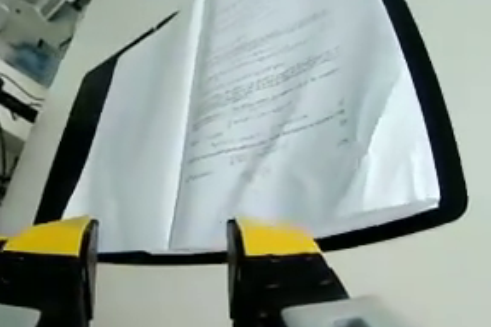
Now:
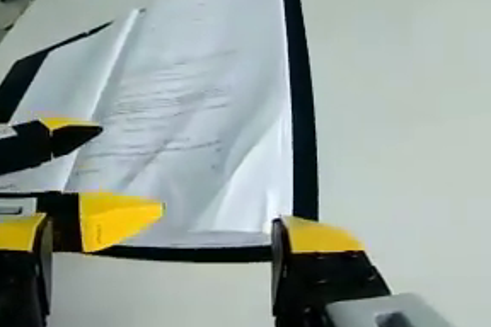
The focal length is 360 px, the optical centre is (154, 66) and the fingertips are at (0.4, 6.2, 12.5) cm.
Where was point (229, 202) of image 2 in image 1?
[374, 176]
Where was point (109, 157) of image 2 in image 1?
[220, 155]
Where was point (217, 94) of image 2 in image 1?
[322, 61]
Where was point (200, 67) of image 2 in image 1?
[293, 36]
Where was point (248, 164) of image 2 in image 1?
[382, 129]
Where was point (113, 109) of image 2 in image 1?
[210, 103]
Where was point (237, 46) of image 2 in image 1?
[327, 6]
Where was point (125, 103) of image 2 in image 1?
[221, 93]
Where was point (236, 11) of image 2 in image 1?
out of view
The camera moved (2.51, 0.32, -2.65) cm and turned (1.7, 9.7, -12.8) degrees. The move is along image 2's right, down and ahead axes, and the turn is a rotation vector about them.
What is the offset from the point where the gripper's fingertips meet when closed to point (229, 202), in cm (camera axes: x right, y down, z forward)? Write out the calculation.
Same point in image 1: (374, 176)
Lens distortion: too large to triangulate
Depth by eye: about 18.6 cm
Right of the camera: about 4.1 cm
Down from the camera: about 7.5 cm
From the fingertips = (right, down, depth) - fingertips = (4.1, 7.5, 18.6) - (0.4, 6.2, 12.5) = (3.7, 1.3, 6.1) cm
Would the fingertips close on that exact spot? no
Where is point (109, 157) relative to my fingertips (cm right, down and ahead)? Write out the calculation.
Same point in image 1: (220, 155)
Lens distortion: too large to triangulate
Depth by eye: about 28.4 cm
Right of the camera: about -3.6 cm
Down from the camera: about 7.4 cm
From the fingertips = (right, down, depth) - fingertips = (-3.6, 7.4, 28.4) - (0.4, 6.2, 12.5) = (-4.0, 1.2, 15.9) cm
Would the fingertips close on that exact spot? no
